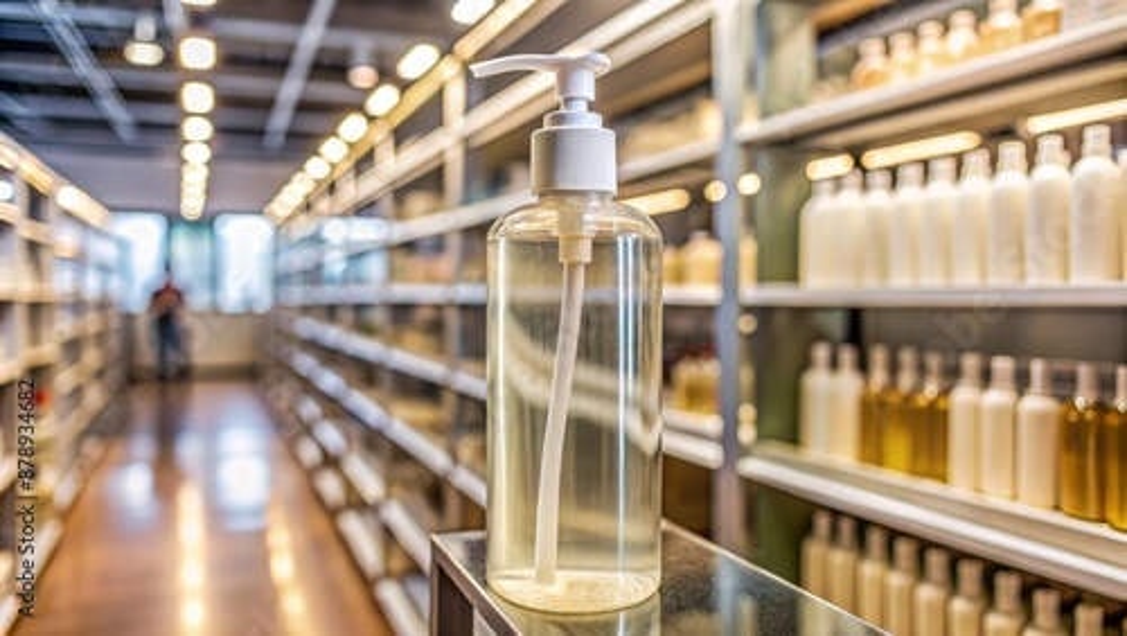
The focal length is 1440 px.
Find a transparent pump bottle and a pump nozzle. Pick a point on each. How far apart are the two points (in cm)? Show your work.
Transparent pump bottle: at (573, 371), depth ≈ 52.5 cm
Pump nozzle: at (569, 125), depth ≈ 53.3 cm
Gap across the image ≈ 9.1 cm
Depth gap = 53.3 − 52.5 = 0.8 cm
Distance = √(gap across the image² + depth gap²) = √(9.1² + 0.8²) = 9.1 cm
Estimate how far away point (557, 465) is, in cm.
52.6
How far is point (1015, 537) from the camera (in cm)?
72.6
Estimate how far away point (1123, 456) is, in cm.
70.1
